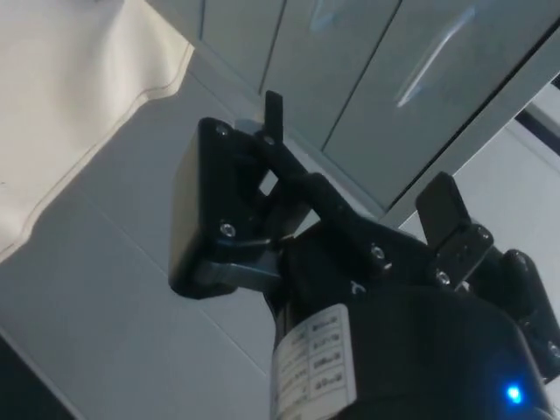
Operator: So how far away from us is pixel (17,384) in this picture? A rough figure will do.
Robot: 53 inches
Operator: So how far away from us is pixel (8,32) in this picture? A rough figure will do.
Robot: 17 inches
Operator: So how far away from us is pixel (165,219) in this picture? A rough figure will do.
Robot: 52 inches
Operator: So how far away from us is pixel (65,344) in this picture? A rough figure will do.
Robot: 52 inches
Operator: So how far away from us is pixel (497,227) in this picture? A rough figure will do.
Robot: 48 inches
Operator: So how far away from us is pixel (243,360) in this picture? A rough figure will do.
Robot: 50 inches
